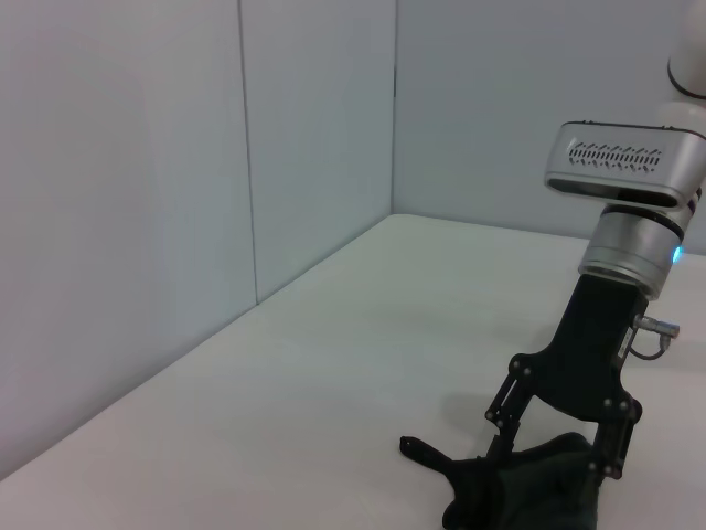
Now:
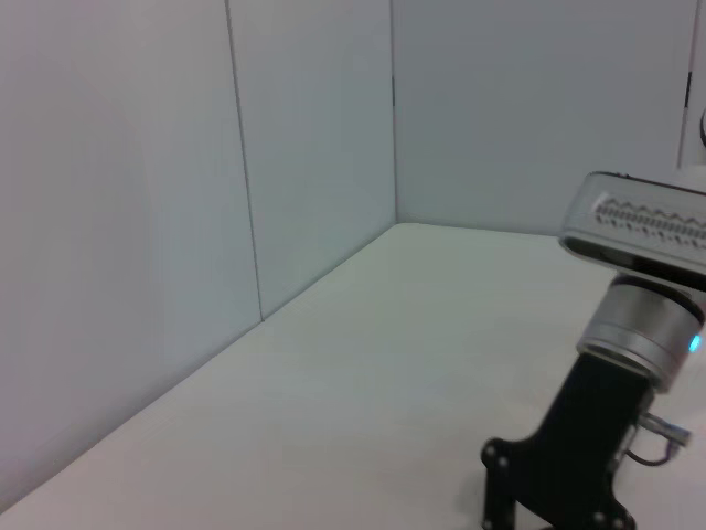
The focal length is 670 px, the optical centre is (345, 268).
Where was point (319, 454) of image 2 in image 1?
[314, 436]
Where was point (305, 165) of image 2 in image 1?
[305, 152]
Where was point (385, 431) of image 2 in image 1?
[379, 416]
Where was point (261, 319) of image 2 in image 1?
[257, 303]
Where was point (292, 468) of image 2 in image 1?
[288, 449]
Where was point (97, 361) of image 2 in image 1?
[97, 337]
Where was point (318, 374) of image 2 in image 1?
[313, 359]
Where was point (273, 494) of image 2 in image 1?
[268, 473]
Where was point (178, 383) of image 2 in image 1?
[173, 363]
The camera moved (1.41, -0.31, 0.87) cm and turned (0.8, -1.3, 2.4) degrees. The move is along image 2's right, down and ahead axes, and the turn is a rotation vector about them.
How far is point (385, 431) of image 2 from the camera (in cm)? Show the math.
Match in image 1: (379, 416)
Lens distortion: small
With the camera's turn undone = (379, 416) rotated by (-0.8, 1.3, -2.4) degrees = (401, 424)
Disparity in x = 401 - 385 = 16 px
Pixels from centre = 401 - 345 = 56 px
Depth = (focal length * move right - pixels from centre * move ahead) / disparity = (670 * 1.41 - 56 * 0.87) / 16 = (944.7 - 48.72) / 16 = 895.98 / 16 = 56.0 cm
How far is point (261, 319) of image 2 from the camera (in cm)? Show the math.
Match in image 1: (257, 303)
Lens distortion: small
With the camera's turn undone = (257, 303) rotated by (-0.8, 1.3, -2.4) degrees = (274, 316)
Disparity in x = 274 - 261 = 13 px
Pixels from centre = 274 - 345 = -71 px
Depth = (focal length * move right - pixels from centre * move ahead) / disparity = (670 * 1.41 - (-71) * 0.87) / 13 = (944.7 - (-61.77)) / 13 = 1006.47 / 13 = 77.4 cm
